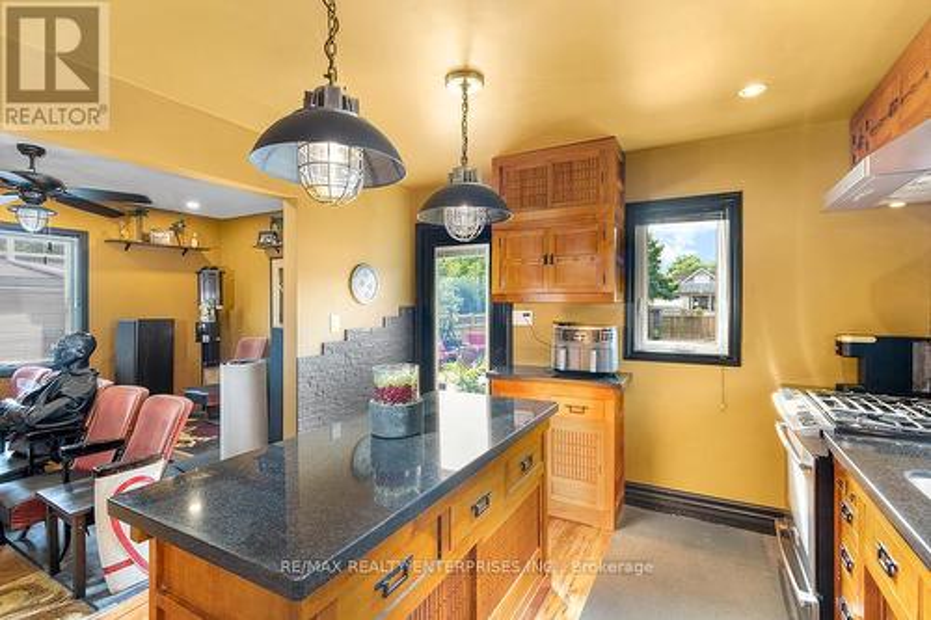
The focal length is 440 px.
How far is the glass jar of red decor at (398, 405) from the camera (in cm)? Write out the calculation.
Edge pixels: (395, 363), (395, 438)
Actual span ≈ 27.5 cm
Apparent span = 438 − 363 = 75 px
Depth = focal length × actual span ÷ apparent span = 440 × 27.5 ÷ 75 = 161.3 cm
